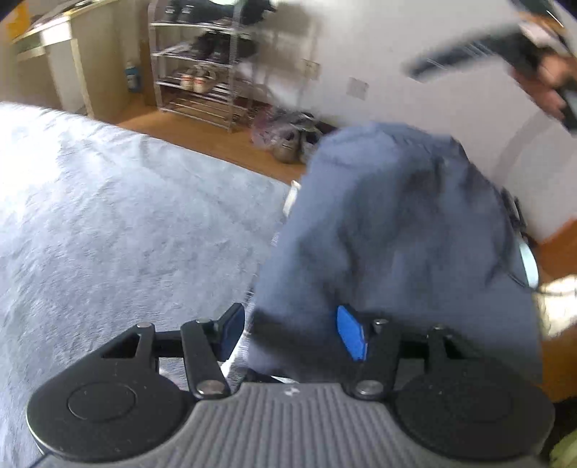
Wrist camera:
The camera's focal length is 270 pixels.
which nearer the spot at pixel column 277, row 361 or the spot at pixel column 446, row 178:
The spot at pixel column 277, row 361.
the spot at pixel column 381, row 347 z-depth:
3 inches.
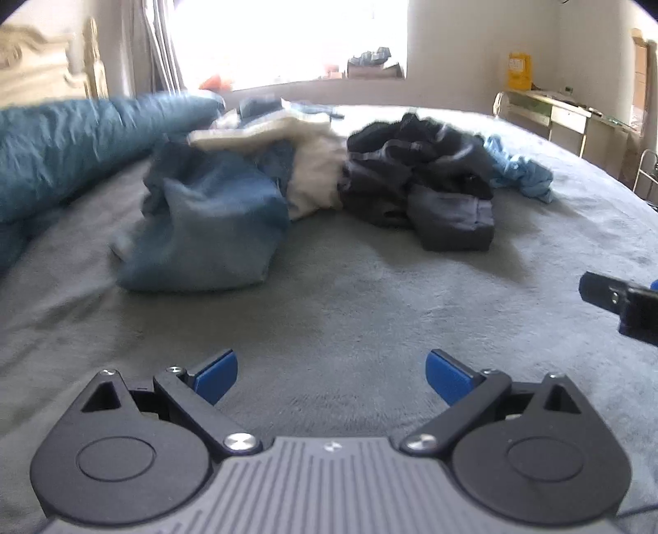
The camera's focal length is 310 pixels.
which nearer the spot at pixel column 263, row 332 or the spot at pixel column 130, row 176:
The spot at pixel column 263, row 332.
the spot at pixel column 369, row 282 z-depth:
10 inches.
